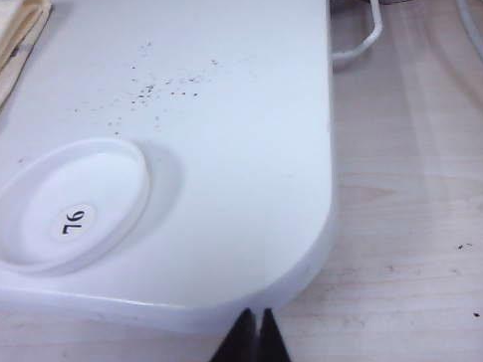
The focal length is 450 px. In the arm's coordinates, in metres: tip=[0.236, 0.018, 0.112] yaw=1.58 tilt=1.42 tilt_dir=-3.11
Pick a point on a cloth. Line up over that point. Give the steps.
Cloth: pixel (3, 51)
Spot straight below the gripper: below the picture
Offset right in the picture ≈ -0.184 m
Offset up in the picture ≈ 0.196 m
Picture right, in the arm's axes = (cos(yaw), sin(yaw)) = (cos(1.58), sin(1.58)) = (-0.009, 1.000)
Picture up, in the arm's axes = (-sin(yaw), cos(yaw)) = (-1.000, -0.009)
Move = offset right × picture right + offset up × picture up = -0.184 × (-0.009, 1.000) + 0.196 × (-1.000, -0.009) = (-0.194, -0.186) m
Goal = tip + move = (0.236, 0.018) + (-0.194, -0.186) = (0.042, -0.168) m
Length of the move = √((-0.194)² + (-0.186)²) = 0.269 m
Lined up already (within 0.02 m)? 0.269 ≥ 0.02, so no
